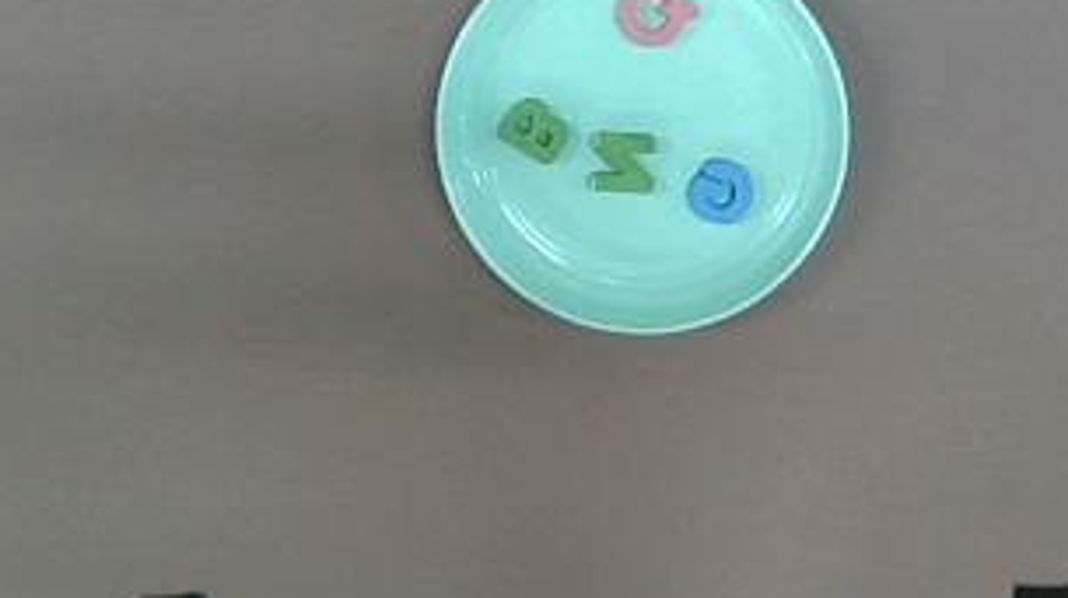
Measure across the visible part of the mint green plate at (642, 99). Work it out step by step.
Real size ≈ 19.7 cm
Opposite edges: (439, 131), (849, 131)
Size in pixels = 849 - 439 = 410 px
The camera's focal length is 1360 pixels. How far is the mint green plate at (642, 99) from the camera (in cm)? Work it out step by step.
Depth = focal length × real size / size in pixels = 1360 × 19.7 / 410 = 65.3 cm
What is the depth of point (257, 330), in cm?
69.5
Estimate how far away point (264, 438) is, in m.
0.704
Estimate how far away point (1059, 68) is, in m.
0.664
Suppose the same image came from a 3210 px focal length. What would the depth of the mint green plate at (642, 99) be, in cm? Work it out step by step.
Depth = focal length × real size / size in pixels = 3210 × 19.7 / 410 = 154.2 cm
